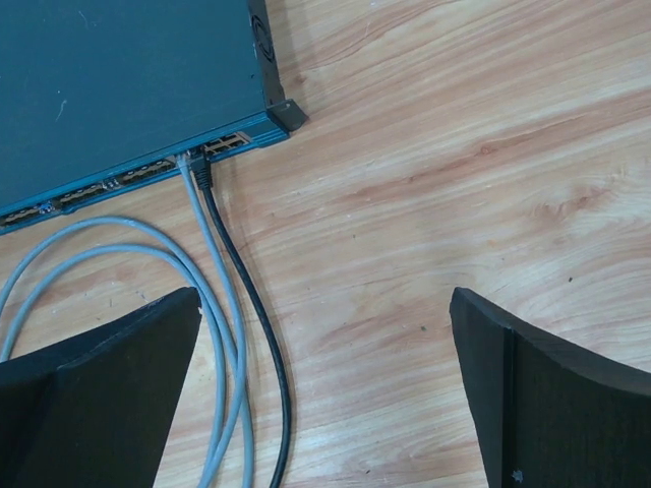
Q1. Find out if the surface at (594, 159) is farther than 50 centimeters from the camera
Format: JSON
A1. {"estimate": false}

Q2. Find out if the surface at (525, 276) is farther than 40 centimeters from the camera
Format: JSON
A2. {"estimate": false}

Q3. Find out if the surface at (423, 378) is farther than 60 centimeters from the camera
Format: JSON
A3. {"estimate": false}

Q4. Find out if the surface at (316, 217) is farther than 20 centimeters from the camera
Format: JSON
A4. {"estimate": true}

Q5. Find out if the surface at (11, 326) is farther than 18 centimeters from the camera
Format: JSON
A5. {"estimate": true}

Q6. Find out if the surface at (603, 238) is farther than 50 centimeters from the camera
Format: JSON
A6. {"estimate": false}

